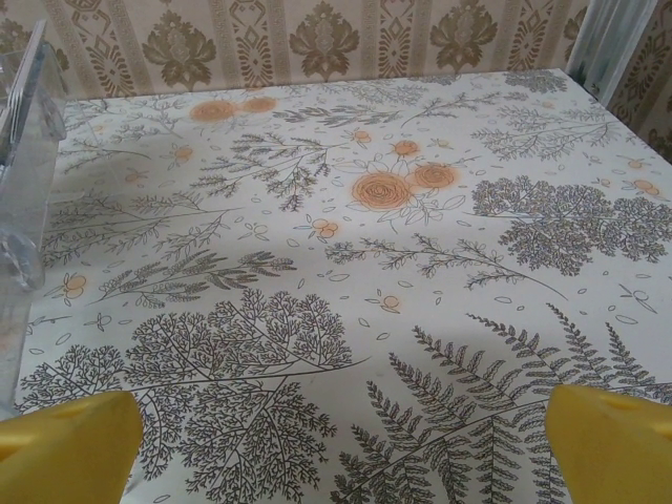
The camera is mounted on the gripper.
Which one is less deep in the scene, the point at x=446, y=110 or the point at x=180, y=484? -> the point at x=180, y=484
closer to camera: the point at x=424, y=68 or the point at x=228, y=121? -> the point at x=228, y=121
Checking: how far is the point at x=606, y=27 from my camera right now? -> about 15.5 in
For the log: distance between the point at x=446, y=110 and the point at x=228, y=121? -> about 7.4 in
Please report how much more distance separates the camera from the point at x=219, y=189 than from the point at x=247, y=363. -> about 3.6 in
